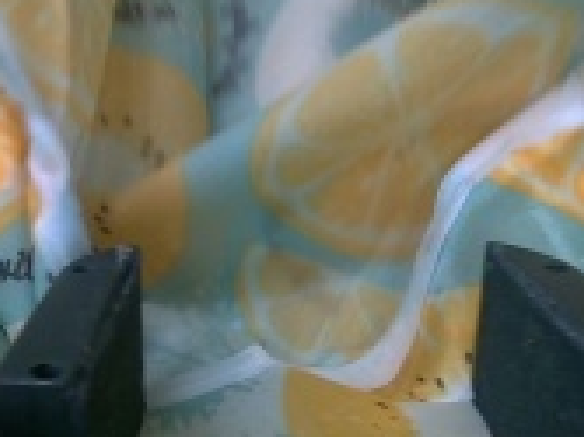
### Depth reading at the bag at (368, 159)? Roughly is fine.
About 12cm.

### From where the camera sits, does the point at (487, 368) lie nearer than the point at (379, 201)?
Yes.

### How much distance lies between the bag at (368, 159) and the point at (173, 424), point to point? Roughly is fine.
About 5cm.

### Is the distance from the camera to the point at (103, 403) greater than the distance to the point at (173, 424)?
No.

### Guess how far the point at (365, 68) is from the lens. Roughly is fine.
About 12cm.

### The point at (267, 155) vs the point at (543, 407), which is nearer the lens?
The point at (543, 407).

